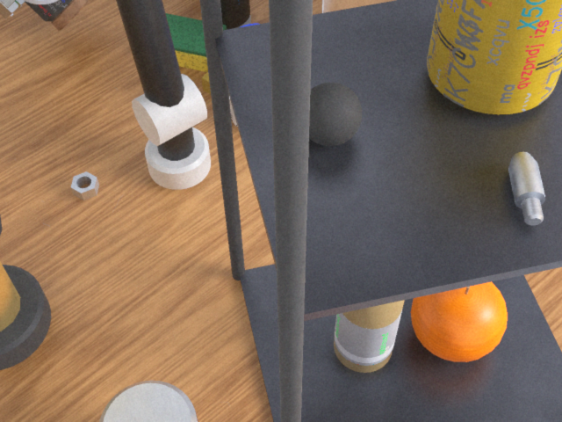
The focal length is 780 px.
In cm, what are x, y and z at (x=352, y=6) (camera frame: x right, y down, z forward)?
(7.3, -20.8, 79.6)

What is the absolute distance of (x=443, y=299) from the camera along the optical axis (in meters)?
0.67

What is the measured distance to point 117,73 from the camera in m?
0.94

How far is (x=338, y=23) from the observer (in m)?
0.52

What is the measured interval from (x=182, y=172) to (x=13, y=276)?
0.20 m

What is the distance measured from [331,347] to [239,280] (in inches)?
4.58

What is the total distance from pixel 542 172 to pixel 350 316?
0.23 m

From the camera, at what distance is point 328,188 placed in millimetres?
442

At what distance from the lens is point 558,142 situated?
0.46 metres

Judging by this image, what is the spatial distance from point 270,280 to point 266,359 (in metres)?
0.08

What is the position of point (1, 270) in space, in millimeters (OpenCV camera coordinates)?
(-244, 52, 670)

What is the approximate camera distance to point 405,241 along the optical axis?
0.42 metres

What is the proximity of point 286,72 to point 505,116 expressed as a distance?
261mm

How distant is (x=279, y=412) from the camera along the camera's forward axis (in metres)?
0.68

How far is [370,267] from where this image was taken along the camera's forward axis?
411mm

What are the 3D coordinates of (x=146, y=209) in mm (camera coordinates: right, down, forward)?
(-143, -1, 822)

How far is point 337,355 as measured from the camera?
0.71 m

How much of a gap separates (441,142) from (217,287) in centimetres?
36.2
